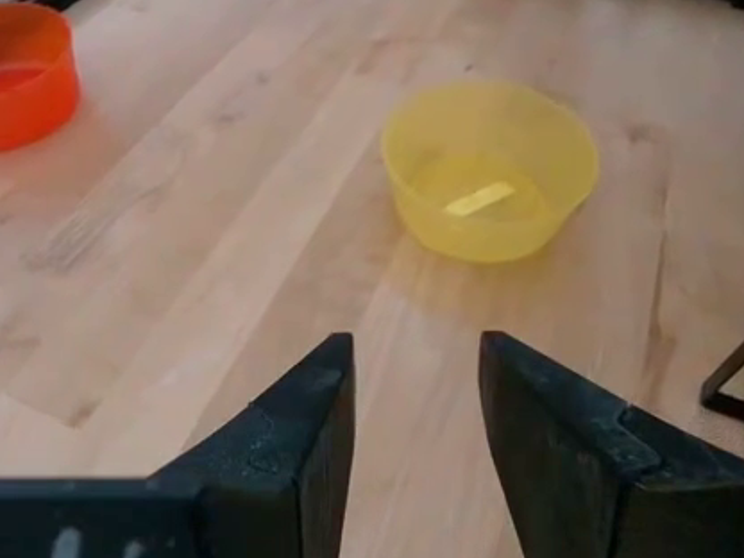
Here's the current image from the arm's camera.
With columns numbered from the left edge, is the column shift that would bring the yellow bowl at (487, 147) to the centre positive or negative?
negative

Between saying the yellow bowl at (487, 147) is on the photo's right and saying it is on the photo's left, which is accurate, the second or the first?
the first

